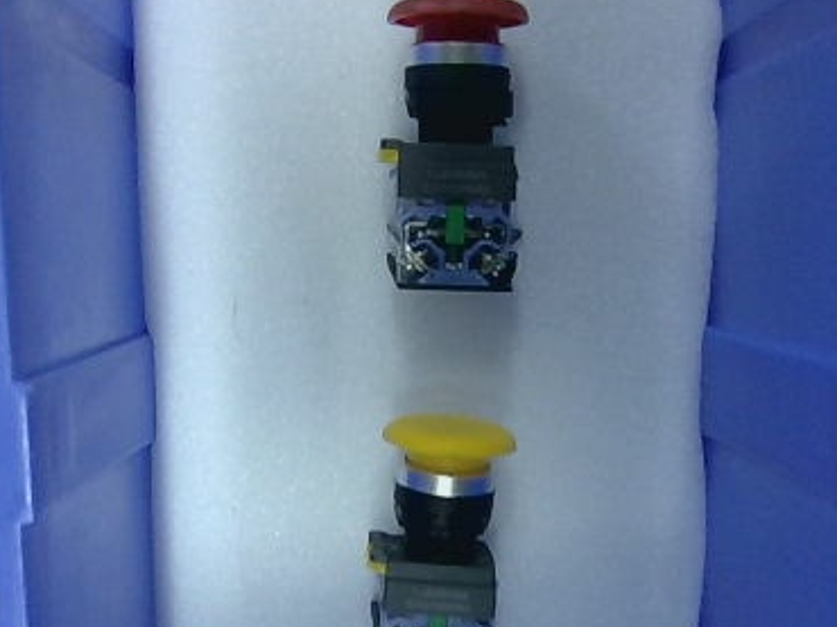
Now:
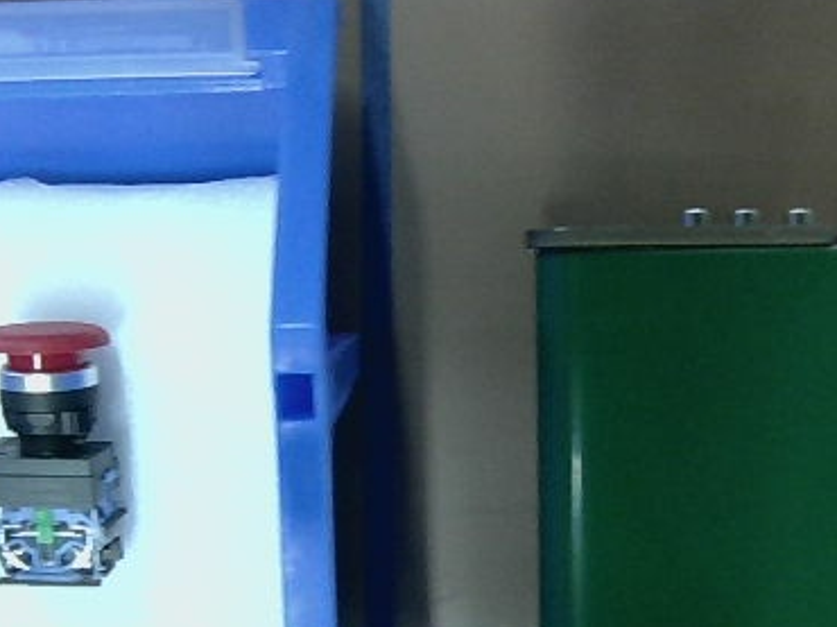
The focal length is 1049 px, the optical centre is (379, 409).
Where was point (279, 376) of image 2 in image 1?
out of view
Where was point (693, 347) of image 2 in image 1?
out of view
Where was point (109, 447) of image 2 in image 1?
[510, 147]
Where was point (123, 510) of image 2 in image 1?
[510, 226]
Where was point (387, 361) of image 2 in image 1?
hidden
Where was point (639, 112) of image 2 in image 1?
out of view
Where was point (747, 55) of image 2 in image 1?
out of view
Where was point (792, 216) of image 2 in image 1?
out of view
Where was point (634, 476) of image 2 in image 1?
out of view
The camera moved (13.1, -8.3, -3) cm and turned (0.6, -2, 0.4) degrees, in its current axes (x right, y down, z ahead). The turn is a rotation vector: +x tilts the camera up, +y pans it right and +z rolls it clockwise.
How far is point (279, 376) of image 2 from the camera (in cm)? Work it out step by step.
Same point in image 1: out of view, so can't triangulate
Depth ≈ 22.5 cm
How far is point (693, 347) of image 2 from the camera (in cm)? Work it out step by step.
Same point in image 1: out of view, so can't triangulate
Depth ≈ 29.1 cm
